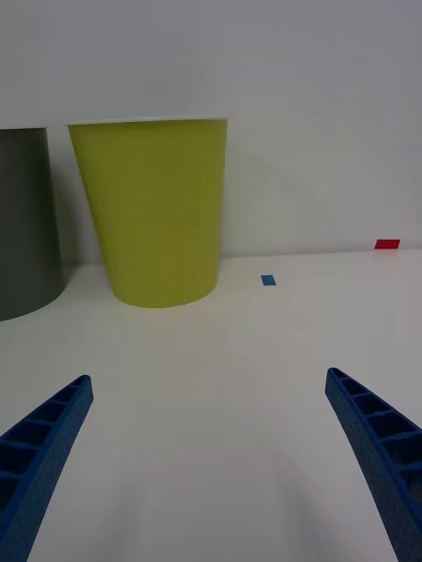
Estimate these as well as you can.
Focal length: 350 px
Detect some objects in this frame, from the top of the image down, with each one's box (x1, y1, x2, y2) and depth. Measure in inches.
- yellow cup: [69, 119, 227, 307], 15.2 in
- dark gray cup: [0, 129, 64, 321], 17.6 in

